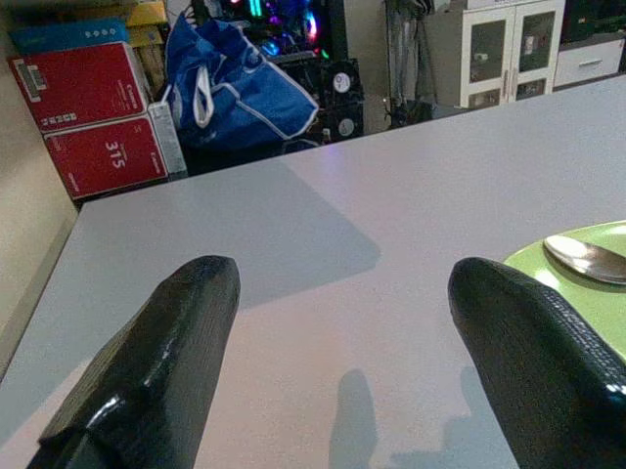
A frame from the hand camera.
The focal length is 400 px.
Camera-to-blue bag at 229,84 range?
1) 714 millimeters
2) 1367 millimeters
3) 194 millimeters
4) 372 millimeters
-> 1) 714 millimeters
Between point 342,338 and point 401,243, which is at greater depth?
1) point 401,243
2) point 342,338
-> 1) point 401,243
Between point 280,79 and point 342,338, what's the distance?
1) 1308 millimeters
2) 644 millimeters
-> 2) 644 millimeters
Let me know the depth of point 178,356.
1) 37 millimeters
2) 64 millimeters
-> 2) 64 millimeters
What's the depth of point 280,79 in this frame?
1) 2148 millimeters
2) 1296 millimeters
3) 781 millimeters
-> 3) 781 millimeters
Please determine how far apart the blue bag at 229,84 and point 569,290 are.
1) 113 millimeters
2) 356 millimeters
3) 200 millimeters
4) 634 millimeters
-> 4) 634 millimeters
